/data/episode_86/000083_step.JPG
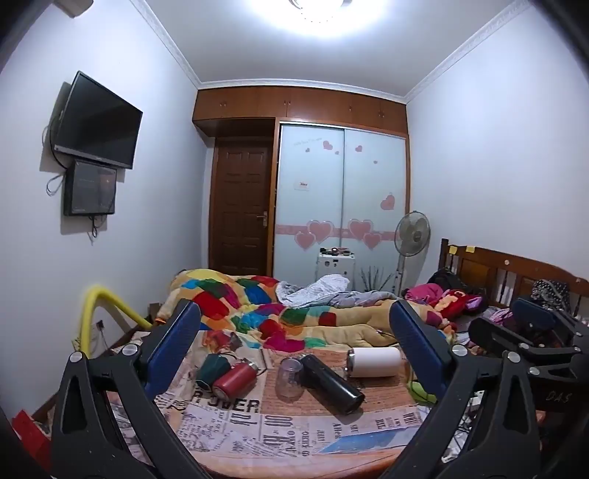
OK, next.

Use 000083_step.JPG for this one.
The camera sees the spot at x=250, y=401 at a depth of 1.4 ft.
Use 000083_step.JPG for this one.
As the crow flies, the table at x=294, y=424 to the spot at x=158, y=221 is 6.5 ft.
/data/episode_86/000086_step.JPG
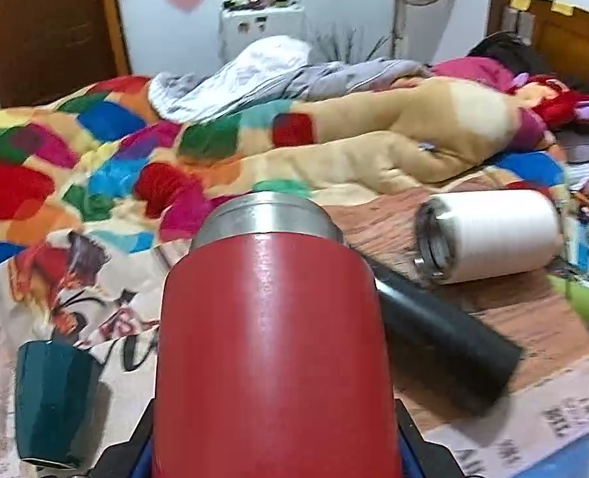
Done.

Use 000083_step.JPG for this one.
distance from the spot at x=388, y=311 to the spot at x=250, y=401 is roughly 2.2 ft
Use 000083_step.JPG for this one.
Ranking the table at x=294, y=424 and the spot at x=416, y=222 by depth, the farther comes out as the spot at x=416, y=222.
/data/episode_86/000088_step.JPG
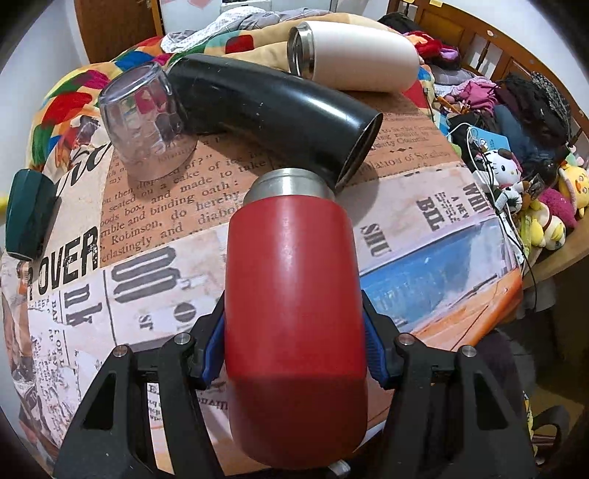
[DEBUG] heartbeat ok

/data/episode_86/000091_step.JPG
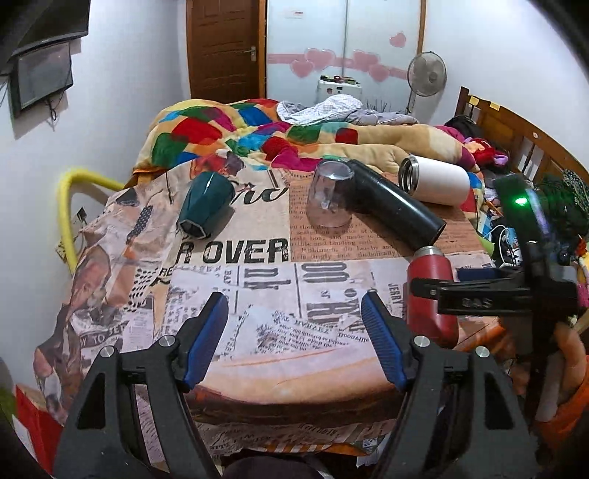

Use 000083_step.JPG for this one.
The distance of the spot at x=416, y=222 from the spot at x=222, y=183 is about 8.0 ft.
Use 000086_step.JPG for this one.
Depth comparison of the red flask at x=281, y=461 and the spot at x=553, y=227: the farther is the spot at x=553, y=227.
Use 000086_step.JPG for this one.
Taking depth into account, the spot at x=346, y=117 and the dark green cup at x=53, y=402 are 2.2 ft apart.
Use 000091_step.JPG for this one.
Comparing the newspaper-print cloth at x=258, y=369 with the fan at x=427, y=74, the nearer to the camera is the newspaper-print cloth.
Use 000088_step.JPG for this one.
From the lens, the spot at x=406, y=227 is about 0.5 ft away.
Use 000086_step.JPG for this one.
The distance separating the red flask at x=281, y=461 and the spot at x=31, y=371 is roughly 0.9 ft.
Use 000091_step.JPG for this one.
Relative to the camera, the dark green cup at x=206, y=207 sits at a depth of 1.0 ft.
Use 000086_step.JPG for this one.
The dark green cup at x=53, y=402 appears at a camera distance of 0.8 ft.
